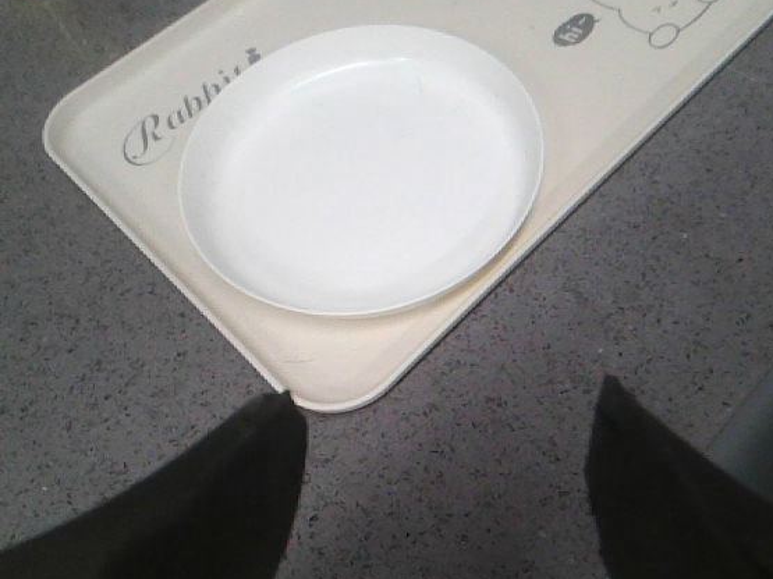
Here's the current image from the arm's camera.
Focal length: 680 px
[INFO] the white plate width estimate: 182 mm
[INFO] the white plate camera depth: 361 mm
